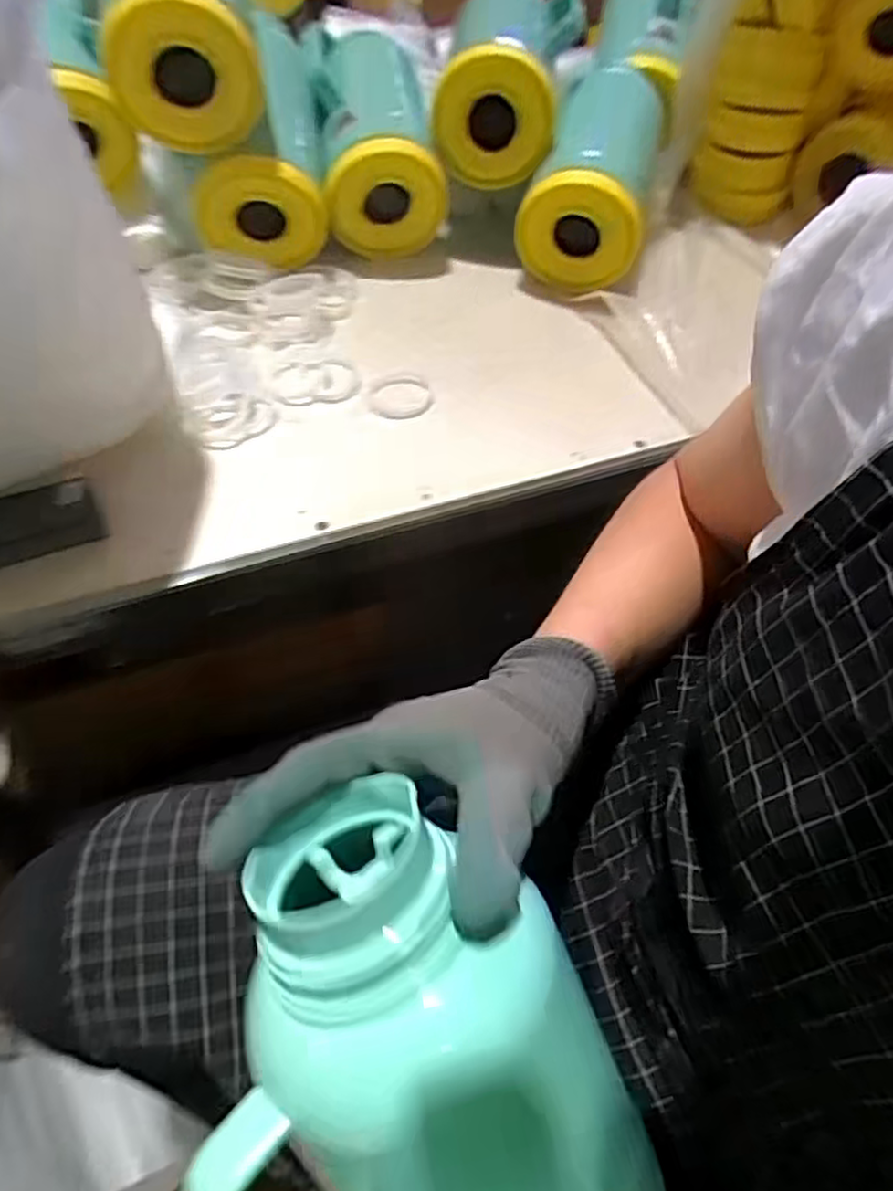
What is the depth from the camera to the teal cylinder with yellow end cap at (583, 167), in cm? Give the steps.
Opposite edges: (633, 68), (558, 292)
Physical size across the line of sight ≈ 33.0 cm
Size in the image = √((633 - 558)² + (292 - 68)²) = 236 px
Focal length ≈ 710 px
Depth = focal length × physical size / size in the image = 710 × 33.0 / 236 = 99.3 cm
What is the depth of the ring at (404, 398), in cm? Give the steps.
Opposite edges: (367, 398), (434, 398)
Physical size across the line of sight ≈ 7.0 cm
Size in the image = 434 - 367 = 67 px
Depth = focal length × physical size / size in the image = 710 × 7.0 / 67 = 74.2 cm
